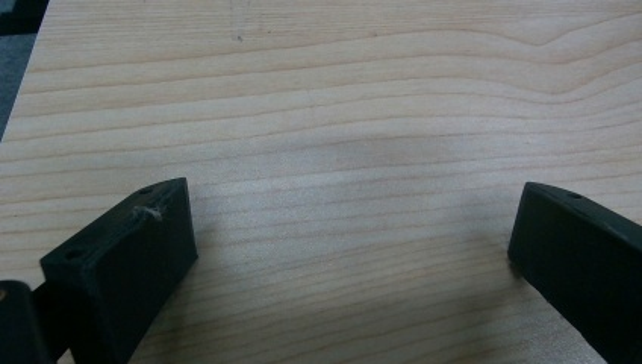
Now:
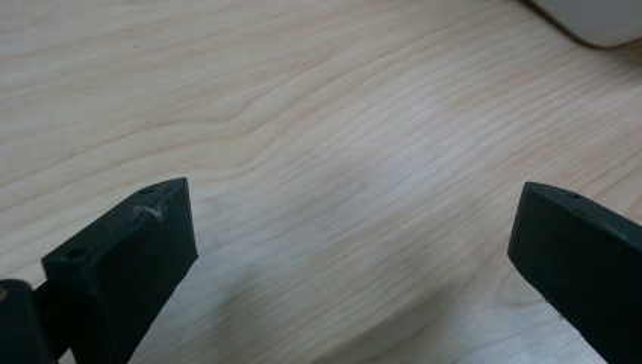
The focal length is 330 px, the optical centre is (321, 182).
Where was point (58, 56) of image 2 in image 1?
out of view
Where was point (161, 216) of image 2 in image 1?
on the gripper
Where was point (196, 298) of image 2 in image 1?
[508, 211]
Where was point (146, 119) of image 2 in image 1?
[444, 20]
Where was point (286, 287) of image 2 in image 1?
hidden
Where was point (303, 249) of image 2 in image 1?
[631, 202]
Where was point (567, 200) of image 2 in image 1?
on the gripper
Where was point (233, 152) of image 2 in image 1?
[543, 79]
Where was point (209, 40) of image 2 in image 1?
out of view
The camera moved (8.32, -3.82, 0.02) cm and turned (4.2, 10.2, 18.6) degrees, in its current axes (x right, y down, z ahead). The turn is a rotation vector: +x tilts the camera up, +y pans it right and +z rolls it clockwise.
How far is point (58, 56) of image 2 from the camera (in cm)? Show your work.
Match in image 1: out of view, so can't triangulate
Estimated depth: about 16.7 cm
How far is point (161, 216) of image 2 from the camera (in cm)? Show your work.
Match in image 1: it moves with the camera, so can't triangulate
Estimated depth: about 7.0 cm
